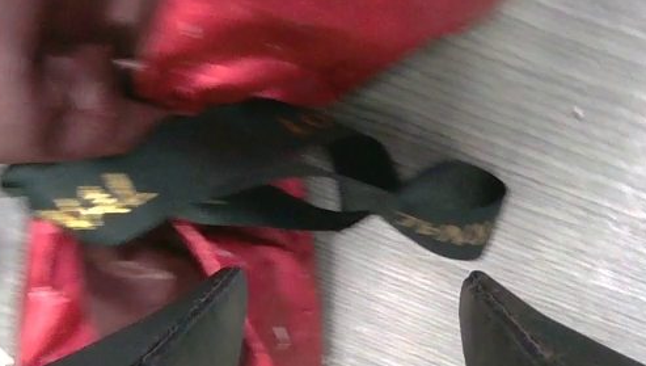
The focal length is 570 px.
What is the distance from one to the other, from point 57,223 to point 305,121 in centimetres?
7.5

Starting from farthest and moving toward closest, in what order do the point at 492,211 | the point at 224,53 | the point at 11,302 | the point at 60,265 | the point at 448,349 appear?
the point at 11,302
the point at 448,349
the point at 492,211
the point at 60,265
the point at 224,53

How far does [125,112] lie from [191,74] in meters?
0.02

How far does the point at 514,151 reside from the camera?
0.19 metres

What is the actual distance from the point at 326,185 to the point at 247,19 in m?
0.09

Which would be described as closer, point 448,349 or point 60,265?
point 60,265

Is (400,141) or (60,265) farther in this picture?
(400,141)

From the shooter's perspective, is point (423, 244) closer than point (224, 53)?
No

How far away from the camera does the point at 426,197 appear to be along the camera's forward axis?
0.18 meters

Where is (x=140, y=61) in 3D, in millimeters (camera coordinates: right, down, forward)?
(-46, -31, 148)

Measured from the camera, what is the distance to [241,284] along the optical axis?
0.15 meters

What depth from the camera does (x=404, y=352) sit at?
0.22 m

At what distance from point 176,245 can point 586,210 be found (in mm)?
137

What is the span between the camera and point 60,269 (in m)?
0.17

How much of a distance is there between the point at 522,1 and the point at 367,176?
74mm

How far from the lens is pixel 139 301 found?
0.573 ft

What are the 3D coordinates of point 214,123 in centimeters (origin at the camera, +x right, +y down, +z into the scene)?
(-3.0, -1.6, 16.1)

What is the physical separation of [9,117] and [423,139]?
0.410ft

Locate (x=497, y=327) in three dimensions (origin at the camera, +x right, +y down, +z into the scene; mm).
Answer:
(34, 28, 106)

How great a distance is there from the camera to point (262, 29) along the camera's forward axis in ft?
0.44

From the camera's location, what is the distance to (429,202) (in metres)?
0.18

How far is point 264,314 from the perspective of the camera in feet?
0.61

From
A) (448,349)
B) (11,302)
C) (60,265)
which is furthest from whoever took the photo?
(11,302)
